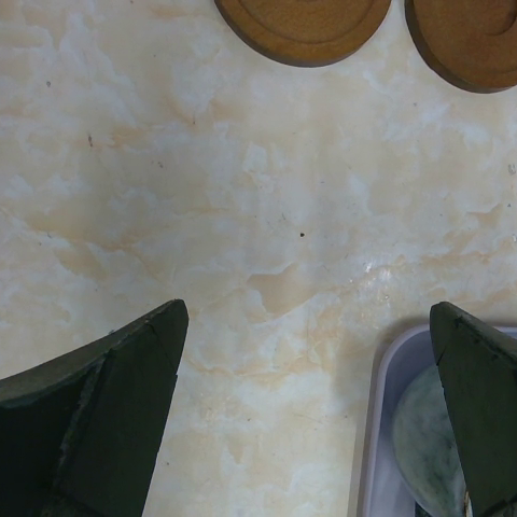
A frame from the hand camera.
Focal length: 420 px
The lateral correction needed for the brown coaster at (486, 45) is to the right.
